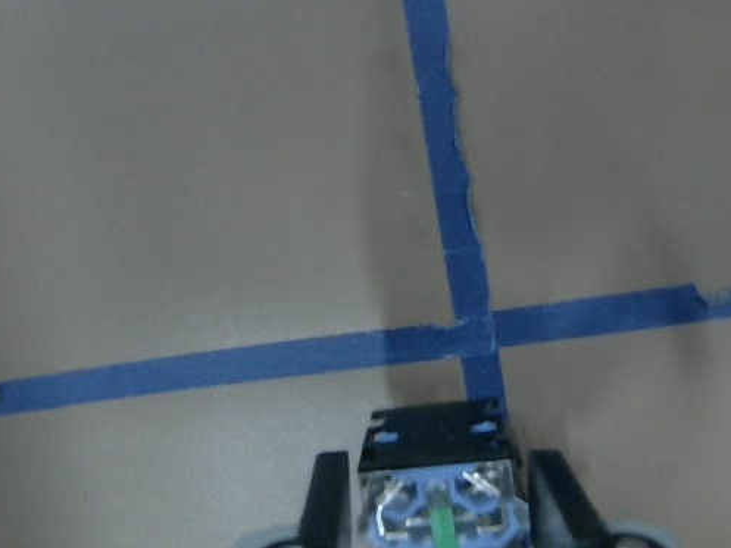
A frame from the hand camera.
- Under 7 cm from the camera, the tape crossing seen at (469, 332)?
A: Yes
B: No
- B
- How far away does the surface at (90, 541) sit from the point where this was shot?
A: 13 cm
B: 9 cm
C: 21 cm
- C
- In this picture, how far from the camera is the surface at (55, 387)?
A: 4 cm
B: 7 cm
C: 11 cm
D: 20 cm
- D
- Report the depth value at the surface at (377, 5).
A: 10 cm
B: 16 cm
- B
